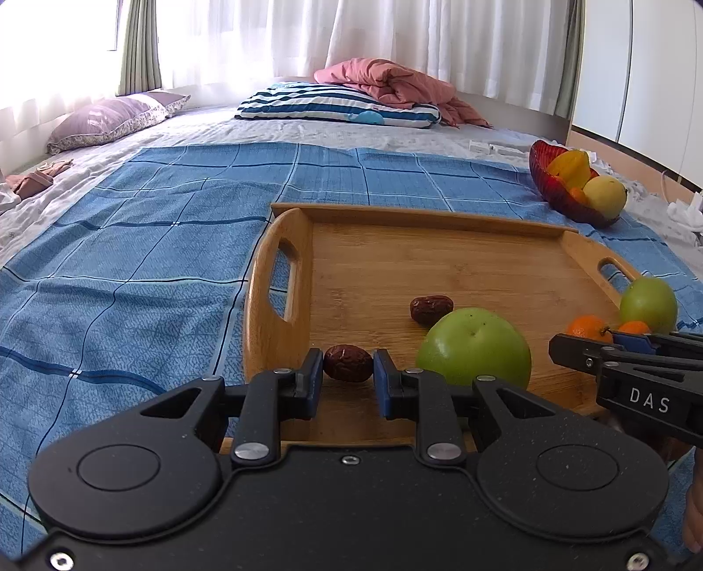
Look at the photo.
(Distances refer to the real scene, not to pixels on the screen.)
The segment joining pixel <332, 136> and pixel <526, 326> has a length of 704 mm.
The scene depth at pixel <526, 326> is 220 mm.
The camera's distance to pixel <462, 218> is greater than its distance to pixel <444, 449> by 273 mm.
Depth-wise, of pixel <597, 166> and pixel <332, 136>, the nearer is pixel <332, 136>.
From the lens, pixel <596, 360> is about 129 mm away.
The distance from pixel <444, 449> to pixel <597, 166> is 1492 mm.
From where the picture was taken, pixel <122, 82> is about 1024 mm away.
